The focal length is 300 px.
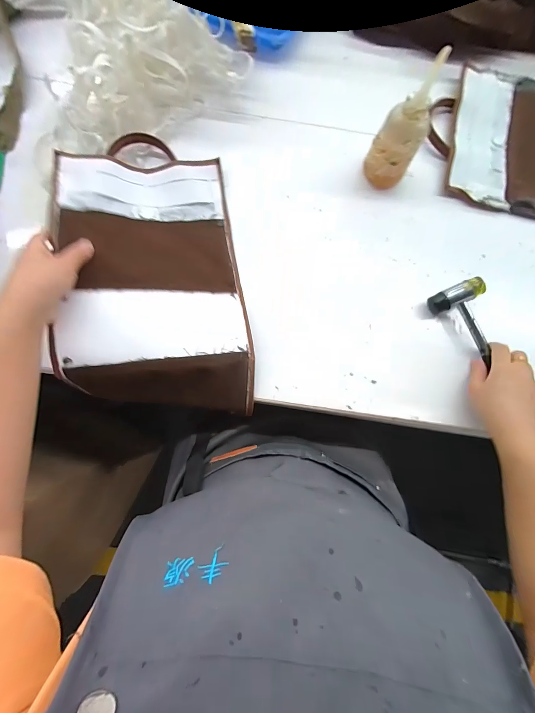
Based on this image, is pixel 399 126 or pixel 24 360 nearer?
pixel 24 360

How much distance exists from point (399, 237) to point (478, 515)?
20.07 inches

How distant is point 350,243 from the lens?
457mm

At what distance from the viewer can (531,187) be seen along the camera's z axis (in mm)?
475

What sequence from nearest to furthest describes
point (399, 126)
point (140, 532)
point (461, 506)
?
point (140, 532) → point (399, 126) → point (461, 506)

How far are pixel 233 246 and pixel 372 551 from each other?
401mm

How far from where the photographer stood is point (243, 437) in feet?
1.521

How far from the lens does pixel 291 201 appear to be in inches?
18.28

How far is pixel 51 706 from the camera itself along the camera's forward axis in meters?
0.118

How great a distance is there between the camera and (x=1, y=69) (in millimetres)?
470

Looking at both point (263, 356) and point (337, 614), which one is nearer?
point (337, 614)

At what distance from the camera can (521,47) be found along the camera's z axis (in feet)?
1.751

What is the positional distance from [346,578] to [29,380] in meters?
0.311

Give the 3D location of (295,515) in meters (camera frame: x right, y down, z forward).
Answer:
(0.021, 0.118, 0.222)

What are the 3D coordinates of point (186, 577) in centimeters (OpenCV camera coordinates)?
(-4.7, 12.8, 17.3)

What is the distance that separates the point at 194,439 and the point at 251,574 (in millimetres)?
316

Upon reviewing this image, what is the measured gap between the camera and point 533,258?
46.6 cm

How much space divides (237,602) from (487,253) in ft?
1.831

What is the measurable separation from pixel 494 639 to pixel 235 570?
5.77 inches

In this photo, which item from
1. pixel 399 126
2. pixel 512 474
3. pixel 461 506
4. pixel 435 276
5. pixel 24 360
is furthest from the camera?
pixel 461 506

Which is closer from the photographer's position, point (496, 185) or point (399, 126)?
point (399, 126)

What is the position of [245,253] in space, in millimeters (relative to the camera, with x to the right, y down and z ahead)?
(-33, -154, 446)

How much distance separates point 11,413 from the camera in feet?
0.874
